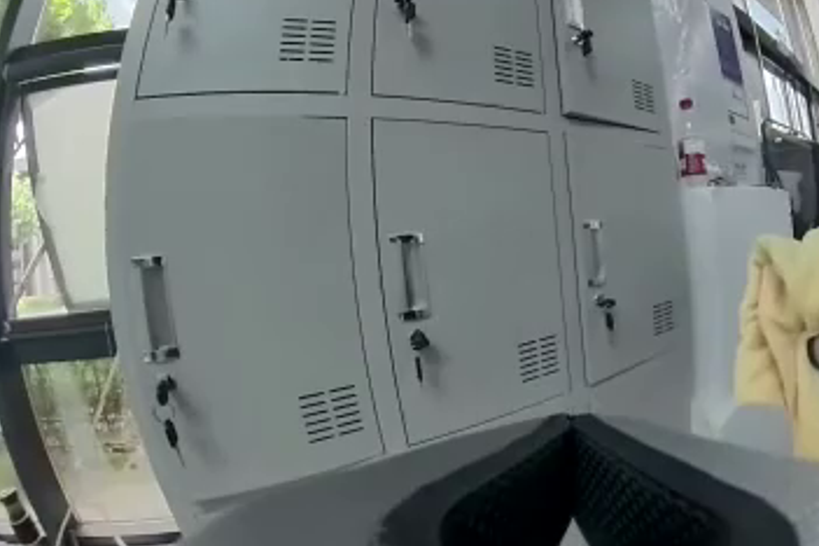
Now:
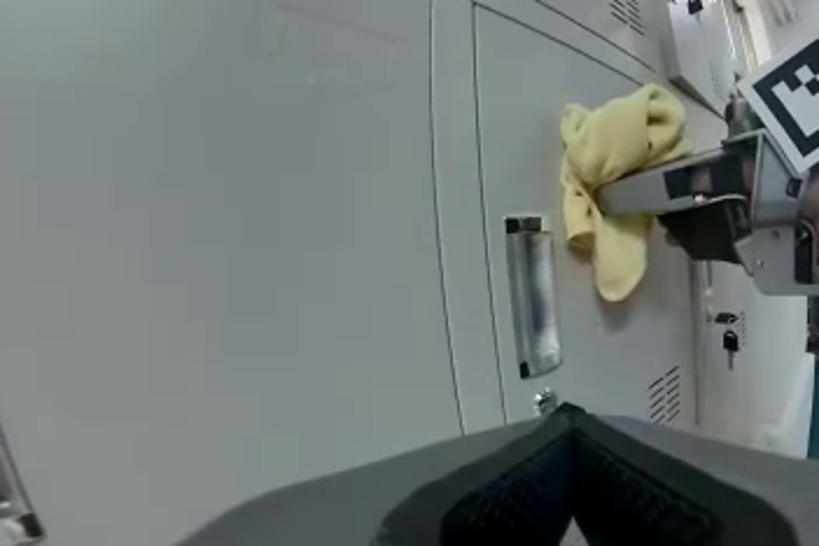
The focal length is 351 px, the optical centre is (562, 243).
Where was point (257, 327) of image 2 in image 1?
[274, 284]
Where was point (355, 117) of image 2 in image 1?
[311, 198]
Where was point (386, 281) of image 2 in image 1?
[326, 267]
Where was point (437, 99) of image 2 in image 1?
[351, 181]
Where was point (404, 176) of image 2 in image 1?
[335, 221]
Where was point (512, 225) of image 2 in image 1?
[396, 239]
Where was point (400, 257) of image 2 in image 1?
[333, 257]
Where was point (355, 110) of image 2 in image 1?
[311, 194]
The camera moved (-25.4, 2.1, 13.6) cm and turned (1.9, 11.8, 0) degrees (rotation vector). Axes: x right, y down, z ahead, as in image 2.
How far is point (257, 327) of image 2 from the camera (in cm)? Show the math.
In image 1: (274, 284)
Lens distortion: too large to triangulate
Depth by eye ~ 11.8 cm
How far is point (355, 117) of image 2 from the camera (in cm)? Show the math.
In image 1: (311, 198)
Lens distortion: too large to triangulate
Depth by eye ~ 15.4 cm
